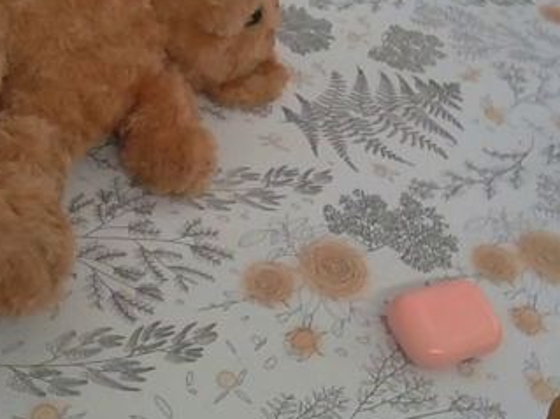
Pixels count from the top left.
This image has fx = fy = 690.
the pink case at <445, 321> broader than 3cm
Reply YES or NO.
YES

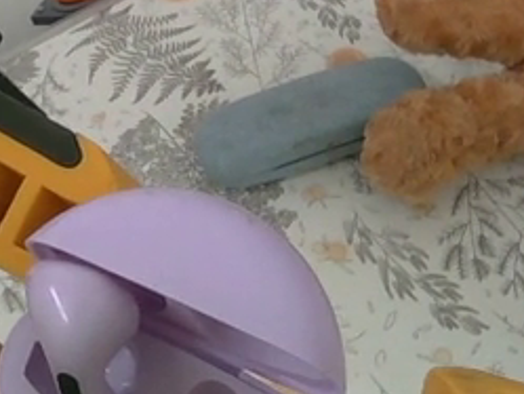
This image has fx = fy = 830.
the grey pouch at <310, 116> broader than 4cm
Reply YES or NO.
YES

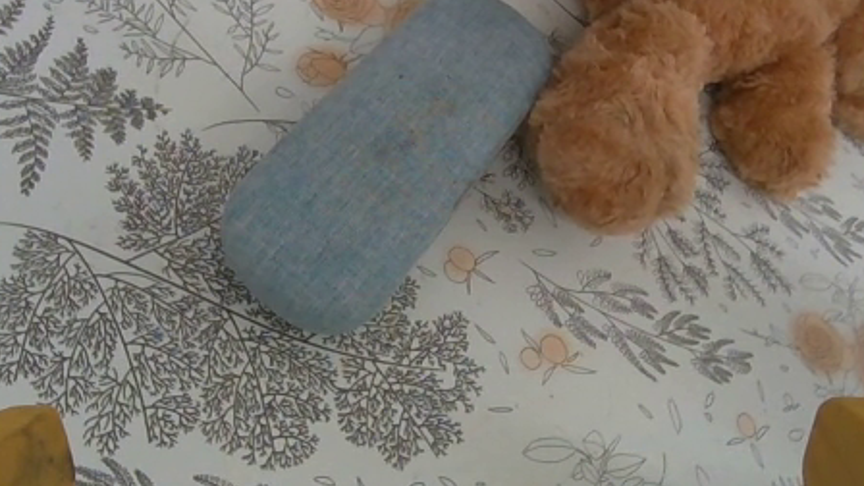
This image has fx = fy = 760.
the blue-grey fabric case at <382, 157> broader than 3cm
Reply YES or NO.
YES

